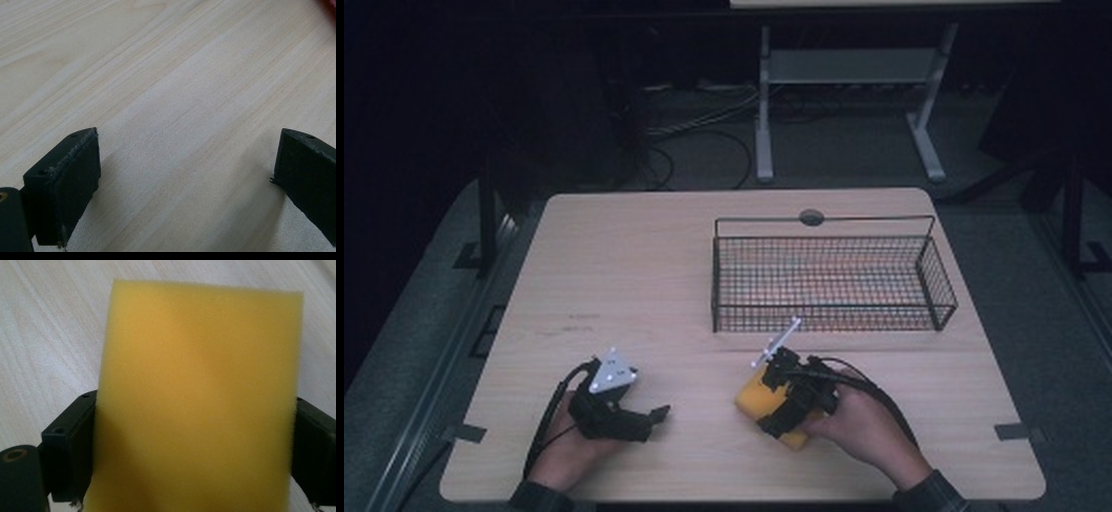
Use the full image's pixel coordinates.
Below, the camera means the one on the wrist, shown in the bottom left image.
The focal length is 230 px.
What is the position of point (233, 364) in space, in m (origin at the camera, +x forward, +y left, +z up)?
(0.075, -0.021, 0.007)

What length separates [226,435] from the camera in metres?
0.075

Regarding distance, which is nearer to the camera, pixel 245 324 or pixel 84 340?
pixel 245 324

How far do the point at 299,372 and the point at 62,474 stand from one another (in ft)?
0.374

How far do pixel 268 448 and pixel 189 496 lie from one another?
0.101 feet

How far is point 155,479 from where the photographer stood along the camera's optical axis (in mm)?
76

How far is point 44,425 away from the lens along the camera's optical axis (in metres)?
0.123

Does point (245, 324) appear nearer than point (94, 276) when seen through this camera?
Yes

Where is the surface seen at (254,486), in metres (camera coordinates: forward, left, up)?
(0.075, -0.028, -0.033)

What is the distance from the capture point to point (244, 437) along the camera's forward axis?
75 millimetres

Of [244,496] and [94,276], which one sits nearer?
[244,496]

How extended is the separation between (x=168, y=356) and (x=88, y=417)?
0.111 ft

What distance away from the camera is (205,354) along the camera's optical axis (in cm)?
7.6

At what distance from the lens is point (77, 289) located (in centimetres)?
12.7

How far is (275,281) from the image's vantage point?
0.391 feet

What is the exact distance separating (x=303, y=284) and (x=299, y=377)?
4.8 centimetres

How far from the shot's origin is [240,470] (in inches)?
2.95
